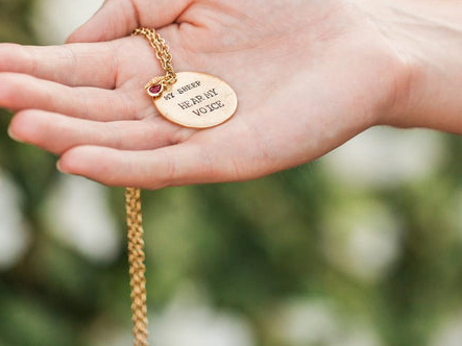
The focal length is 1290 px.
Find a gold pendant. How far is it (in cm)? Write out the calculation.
Position in the image: (194, 99)
Endpoints: (147, 92), (236, 105)
Span in pixels = sqrt((236 - 147)^2 + (105 - 92)^2) = 90 px
Physical span ≈ 3.4 cm
Distance from the camera = focal length * physical span / span in pixels = 1290 * 3.4 / 90 = 48.7 cm
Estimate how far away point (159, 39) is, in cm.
51.8
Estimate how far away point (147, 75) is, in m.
0.50
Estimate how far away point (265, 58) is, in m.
0.52
